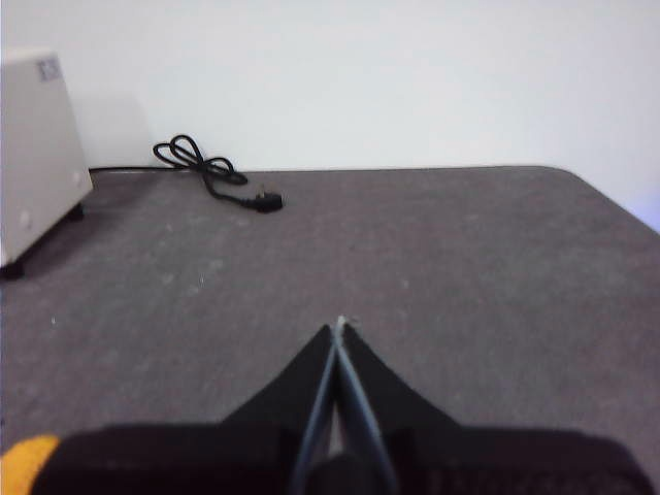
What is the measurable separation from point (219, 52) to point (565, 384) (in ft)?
2.02

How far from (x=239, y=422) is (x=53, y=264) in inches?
19.96

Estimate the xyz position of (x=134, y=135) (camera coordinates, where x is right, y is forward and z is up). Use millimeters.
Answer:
(-320, 734, 173)

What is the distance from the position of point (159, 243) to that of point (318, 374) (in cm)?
48.7

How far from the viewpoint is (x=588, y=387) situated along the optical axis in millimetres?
336

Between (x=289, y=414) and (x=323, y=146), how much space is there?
0.70 meters

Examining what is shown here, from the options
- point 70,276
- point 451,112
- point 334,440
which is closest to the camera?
point 334,440

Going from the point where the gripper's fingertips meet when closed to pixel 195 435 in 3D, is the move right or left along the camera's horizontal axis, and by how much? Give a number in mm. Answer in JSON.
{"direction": "left", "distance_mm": 17}

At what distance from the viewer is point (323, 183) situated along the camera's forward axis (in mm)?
722

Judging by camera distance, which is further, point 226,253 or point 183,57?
point 183,57

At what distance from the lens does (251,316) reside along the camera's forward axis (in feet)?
1.36

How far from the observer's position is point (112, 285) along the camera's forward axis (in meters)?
0.46

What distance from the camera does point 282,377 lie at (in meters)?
0.10

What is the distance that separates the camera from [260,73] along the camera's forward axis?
69.9 cm

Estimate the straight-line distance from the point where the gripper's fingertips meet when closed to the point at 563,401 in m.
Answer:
0.26

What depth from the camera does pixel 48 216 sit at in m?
0.51

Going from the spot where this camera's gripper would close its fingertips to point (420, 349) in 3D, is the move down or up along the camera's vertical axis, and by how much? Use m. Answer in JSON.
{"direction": "down", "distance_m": 0.057}

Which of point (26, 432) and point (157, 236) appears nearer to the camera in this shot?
point (26, 432)

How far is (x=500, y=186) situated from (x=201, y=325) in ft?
1.63

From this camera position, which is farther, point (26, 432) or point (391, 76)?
point (391, 76)

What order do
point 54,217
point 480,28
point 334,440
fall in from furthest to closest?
point 480,28
point 54,217
point 334,440

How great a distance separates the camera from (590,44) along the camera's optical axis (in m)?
0.69

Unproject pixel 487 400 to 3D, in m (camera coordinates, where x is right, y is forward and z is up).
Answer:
(0.104, 0.326, -0.108)

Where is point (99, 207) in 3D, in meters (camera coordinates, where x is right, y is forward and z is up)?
(-0.324, 0.634, 0.052)

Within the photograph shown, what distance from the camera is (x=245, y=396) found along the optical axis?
33.0 centimetres

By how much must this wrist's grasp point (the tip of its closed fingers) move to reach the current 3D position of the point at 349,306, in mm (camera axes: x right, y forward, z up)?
(10, 293, -30)

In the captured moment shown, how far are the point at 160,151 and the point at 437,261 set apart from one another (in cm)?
47.7
